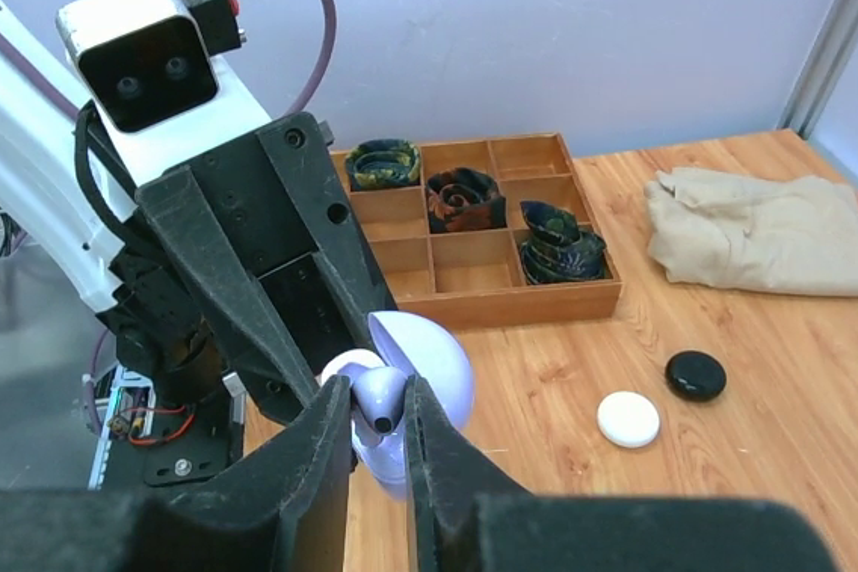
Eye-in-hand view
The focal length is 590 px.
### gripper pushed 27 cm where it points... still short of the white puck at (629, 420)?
No

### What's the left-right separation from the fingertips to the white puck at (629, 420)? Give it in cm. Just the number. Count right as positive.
+18.9

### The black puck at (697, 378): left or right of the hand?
right

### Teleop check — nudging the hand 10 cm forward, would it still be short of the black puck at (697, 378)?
Yes

